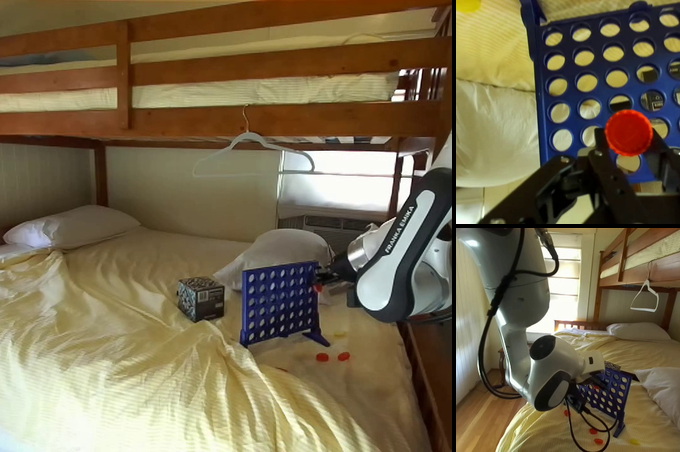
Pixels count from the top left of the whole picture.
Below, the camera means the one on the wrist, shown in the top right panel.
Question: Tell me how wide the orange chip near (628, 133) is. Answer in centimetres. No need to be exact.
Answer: 3 centimetres

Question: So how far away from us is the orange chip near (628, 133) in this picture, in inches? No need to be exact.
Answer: 6 inches

